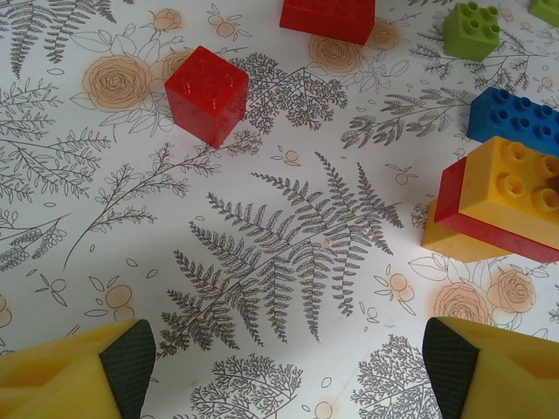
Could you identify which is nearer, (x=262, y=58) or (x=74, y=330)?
(x=74, y=330)

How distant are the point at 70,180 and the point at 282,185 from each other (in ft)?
0.393

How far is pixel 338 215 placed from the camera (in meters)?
0.207

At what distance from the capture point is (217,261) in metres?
0.188

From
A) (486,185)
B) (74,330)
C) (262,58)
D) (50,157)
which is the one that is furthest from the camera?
(262,58)

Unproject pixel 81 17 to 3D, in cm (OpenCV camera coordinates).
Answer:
(-13.0, -12.5, 21.7)

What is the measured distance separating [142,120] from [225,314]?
12.4 cm

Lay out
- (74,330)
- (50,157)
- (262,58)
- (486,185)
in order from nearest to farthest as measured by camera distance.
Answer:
(486,185), (74,330), (50,157), (262,58)

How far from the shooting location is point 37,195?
183 millimetres

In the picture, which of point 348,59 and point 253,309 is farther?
point 348,59

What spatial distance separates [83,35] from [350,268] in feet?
0.726

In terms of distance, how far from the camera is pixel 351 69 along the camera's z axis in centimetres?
24.0

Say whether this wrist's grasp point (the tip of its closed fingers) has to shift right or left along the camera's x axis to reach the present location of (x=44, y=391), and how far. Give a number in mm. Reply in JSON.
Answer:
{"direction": "left", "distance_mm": 43}

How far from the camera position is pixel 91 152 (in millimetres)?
194

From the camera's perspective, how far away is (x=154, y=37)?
22.2 centimetres

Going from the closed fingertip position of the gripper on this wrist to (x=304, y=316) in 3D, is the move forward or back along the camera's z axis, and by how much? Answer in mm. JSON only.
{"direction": "forward", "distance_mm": 94}

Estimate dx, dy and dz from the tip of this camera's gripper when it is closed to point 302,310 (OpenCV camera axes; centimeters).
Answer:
(0.9, 2.1, 9.4)

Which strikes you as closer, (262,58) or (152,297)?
(152,297)

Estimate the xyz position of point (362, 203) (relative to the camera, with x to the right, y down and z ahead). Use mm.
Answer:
(49, -4, 212)

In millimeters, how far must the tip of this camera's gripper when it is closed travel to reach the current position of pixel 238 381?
99

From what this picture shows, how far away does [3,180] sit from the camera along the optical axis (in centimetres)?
18.2

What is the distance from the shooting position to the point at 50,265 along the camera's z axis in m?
0.174

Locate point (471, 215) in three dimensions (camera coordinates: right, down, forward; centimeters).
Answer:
(8.5, 0.2, 15.2)

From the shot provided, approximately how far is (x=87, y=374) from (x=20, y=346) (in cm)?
13.8

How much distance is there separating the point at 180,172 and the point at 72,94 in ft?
0.266

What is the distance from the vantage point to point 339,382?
0.181 m

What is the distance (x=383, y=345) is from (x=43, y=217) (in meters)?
0.198
